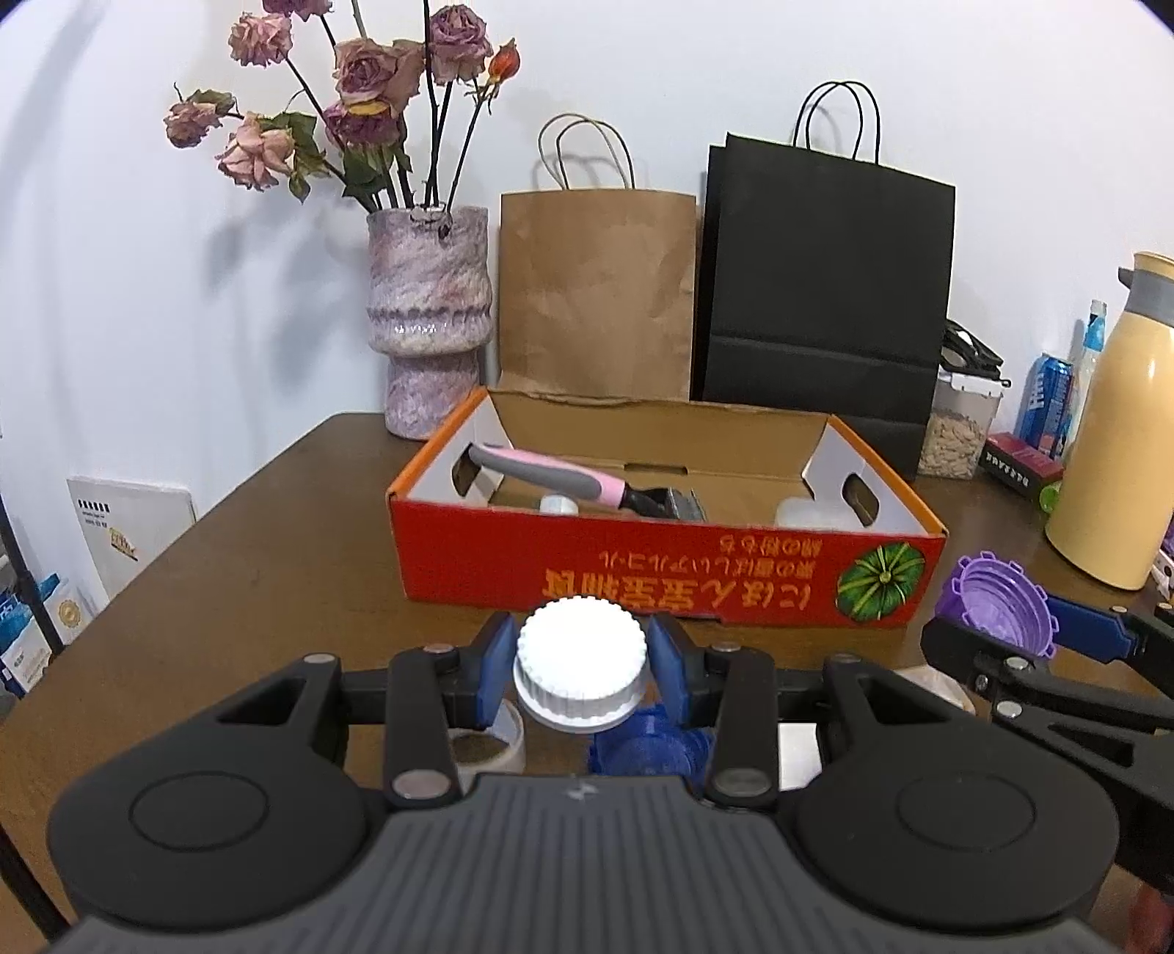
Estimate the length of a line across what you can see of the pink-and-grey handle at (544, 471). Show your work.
Actual span ≈ 11.3 cm
Endpoints: (468, 448), (624, 496)
Apparent span = √((624 − 468)² + (496 − 448)²) = 163 px
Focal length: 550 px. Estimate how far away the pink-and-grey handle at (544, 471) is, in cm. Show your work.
Depth = focal length × actual span ÷ apparent span = 550 × 11.3 ÷ 163 = 38.1 cm
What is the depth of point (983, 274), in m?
0.521
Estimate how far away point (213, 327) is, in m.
0.624
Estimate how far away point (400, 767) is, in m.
0.062
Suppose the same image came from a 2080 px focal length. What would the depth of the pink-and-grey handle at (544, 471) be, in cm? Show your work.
Depth = focal length × actual span ÷ apparent span = 2080 × 11.3 ÷ 163 = 144.2 cm
